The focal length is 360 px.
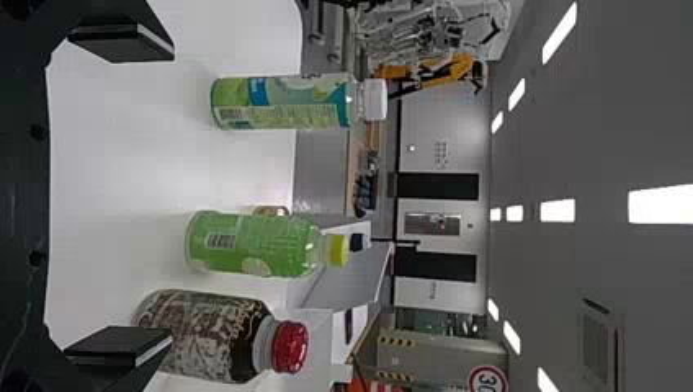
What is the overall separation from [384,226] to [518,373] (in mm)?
3928

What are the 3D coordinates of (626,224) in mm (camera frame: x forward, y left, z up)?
(3030, -2422, -259)

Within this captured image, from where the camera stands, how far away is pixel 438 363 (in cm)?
663.3

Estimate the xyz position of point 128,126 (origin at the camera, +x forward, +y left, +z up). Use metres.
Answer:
(0.266, 0.165, 0.052)

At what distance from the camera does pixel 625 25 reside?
322.6cm

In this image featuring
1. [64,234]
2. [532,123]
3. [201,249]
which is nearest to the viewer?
[64,234]

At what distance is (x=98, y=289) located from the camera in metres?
0.247

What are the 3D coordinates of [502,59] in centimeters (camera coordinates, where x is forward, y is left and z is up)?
(782.2, -346.3, 301.4)

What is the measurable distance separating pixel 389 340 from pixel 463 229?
138.93 inches

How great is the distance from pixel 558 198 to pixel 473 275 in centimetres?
468.6

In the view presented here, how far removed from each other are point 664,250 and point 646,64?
5.061 ft

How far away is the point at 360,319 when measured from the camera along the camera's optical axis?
1.744 metres

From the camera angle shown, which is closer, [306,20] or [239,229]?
[239,229]

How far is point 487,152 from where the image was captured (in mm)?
8758

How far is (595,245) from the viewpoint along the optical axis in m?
3.519

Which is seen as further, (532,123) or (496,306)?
(496,306)

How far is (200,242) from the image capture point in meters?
0.334

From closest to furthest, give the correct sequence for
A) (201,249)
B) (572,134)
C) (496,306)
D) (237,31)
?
(201,249) < (237,31) < (572,134) < (496,306)

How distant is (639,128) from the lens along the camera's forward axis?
293.9 cm

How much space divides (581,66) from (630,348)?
3044 mm

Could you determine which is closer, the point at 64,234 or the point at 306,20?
the point at 64,234

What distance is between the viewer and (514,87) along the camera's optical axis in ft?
22.849

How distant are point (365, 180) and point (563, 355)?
3.108 meters
